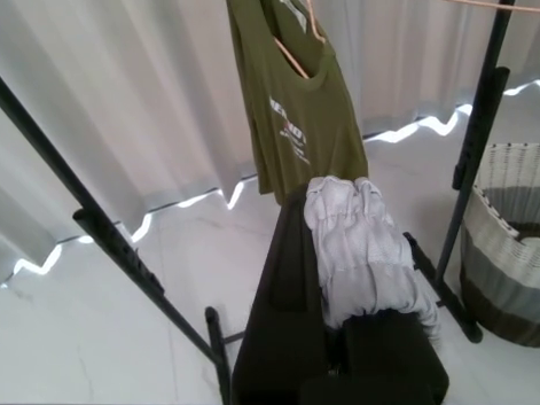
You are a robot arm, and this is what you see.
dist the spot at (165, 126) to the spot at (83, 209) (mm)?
787 millimeters
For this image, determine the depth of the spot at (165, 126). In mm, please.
1323 millimeters
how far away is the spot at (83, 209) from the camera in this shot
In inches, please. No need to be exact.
23 inches
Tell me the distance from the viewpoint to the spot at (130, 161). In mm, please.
1391 millimeters
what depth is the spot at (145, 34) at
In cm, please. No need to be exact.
110 centimeters
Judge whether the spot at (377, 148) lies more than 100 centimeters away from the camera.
yes
